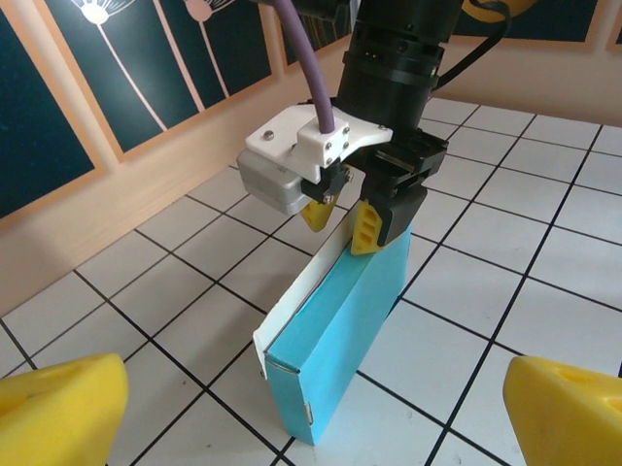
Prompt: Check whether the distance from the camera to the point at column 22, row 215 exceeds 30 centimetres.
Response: yes

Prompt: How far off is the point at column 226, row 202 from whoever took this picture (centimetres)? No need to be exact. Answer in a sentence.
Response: Seen from the camera, the point at column 226, row 202 lies at a depth of 61 centimetres.

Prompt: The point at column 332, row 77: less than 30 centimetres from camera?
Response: no

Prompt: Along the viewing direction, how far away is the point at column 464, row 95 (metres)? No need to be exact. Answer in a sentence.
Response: The z-distance from the camera to the point at column 464, row 95 is 0.78 metres.

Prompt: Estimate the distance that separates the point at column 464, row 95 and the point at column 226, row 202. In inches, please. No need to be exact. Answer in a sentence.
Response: The vector from the point at column 464, row 95 to the point at column 226, row 202 has a length of 21 inches.

